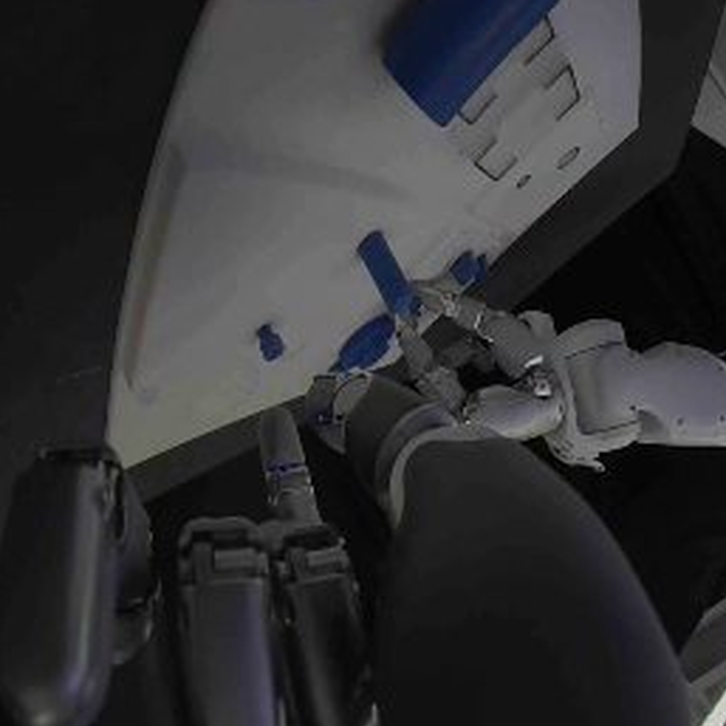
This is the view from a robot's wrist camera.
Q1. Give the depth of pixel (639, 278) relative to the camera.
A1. 103.3 cm

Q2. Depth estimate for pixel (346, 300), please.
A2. 27.0 cm

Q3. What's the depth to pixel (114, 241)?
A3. 13.3 cm

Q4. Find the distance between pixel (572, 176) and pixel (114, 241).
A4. 37.2 cm

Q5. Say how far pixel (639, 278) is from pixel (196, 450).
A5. 127.9 cm

